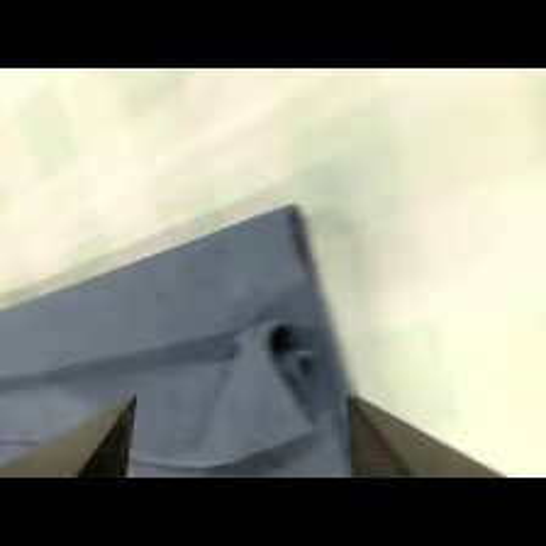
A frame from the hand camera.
Input: Depth to point (96, 154), please.
Output: 287 mm
Input: Depth to point (483, 318), please.
Output: 193 mm
Input: Depth to point (422, 376), please.
Output: 214 mm
Input: Depth to point (342, 357), please.
Output: 232 mm
Input: Depth to point (305, 193), please.
Output: 221 mm
Input: Depth to point (391, 320), please.
Output: 217 mm
Input: In this image, is point (40, 225) over 100 mm away from the camera? Return a boolean.
Output: True
